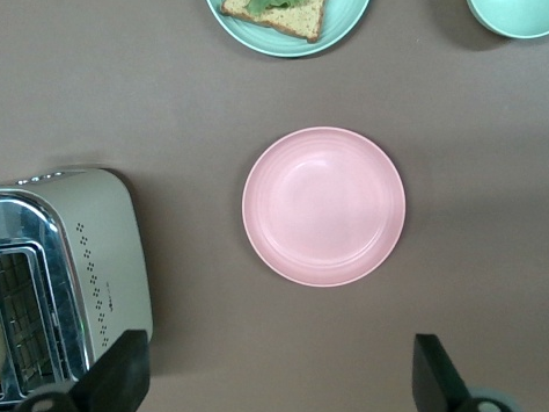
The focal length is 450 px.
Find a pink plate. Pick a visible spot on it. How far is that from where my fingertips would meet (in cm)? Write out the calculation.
Where the fingertips would meet: pixel (282, 358), depth ~ 16.4 cm
Pink plate: pixel (324, 204), depth ~ 56.5 cm
Ahead = object depth - fingertip depth = 56.5 - 16.4 = 40.1 cm
Right of the fingertips ~ 2.8 cm
Down from the fingertips ~ -4.2 cm
Distance = sqrt(ahead**2 + right**2 + down**2) = sqrt(40.1**2 + 2.8**2 + (-4.2)**2) = 40.4 cm
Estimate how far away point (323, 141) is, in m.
0.549
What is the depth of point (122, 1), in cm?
52.6
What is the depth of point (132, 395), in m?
0.139
